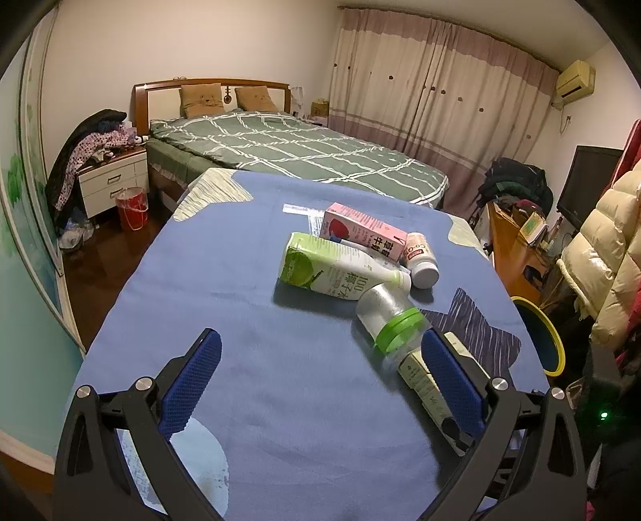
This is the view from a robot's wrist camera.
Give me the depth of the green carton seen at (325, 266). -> Maybe 0.26m.
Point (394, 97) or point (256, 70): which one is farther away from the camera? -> Point (394, 97) is deeper.
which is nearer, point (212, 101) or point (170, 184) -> Point (170, 184) is closer to the camera.
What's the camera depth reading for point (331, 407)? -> About 0.19m from the camera.
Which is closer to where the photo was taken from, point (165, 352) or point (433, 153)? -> It's point (165, 352).
